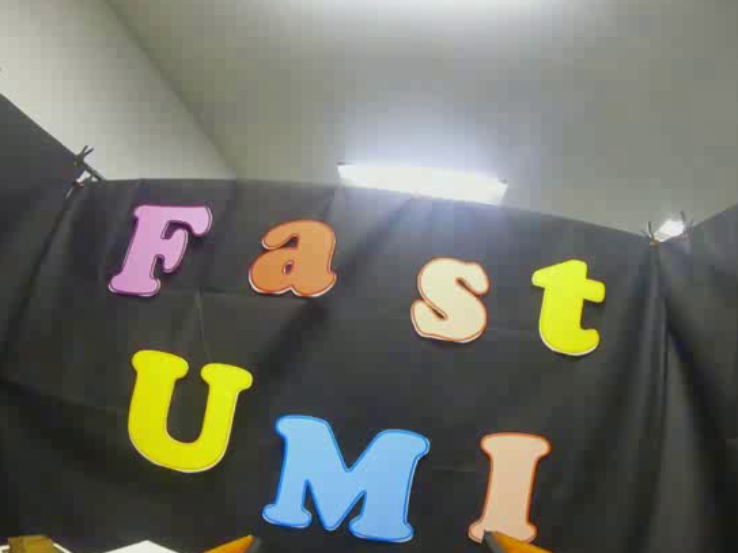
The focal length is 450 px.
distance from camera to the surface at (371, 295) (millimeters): 1107
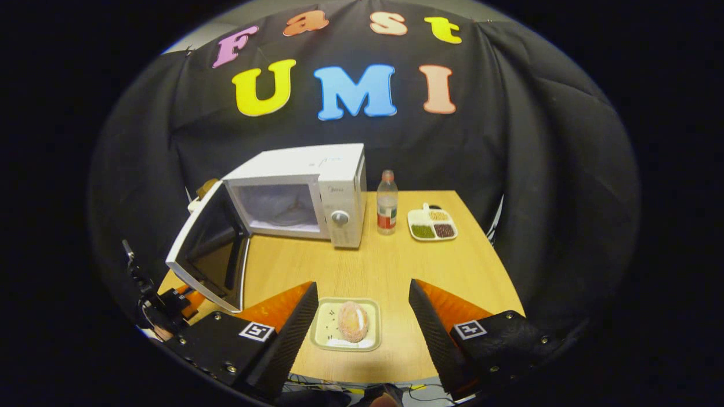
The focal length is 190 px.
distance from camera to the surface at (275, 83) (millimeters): 603
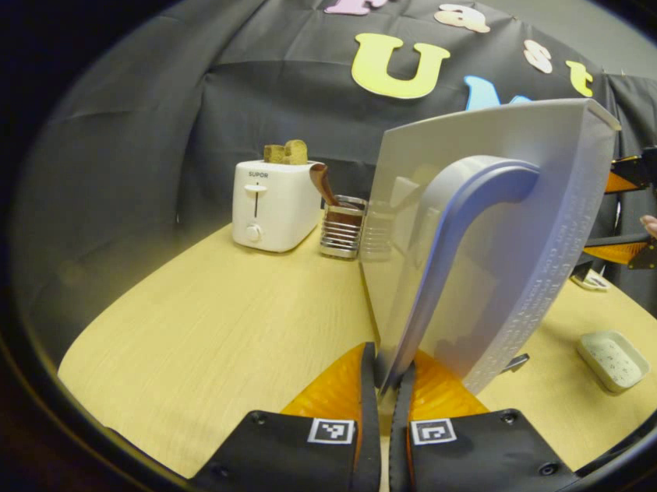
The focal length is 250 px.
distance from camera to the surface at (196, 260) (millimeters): 402
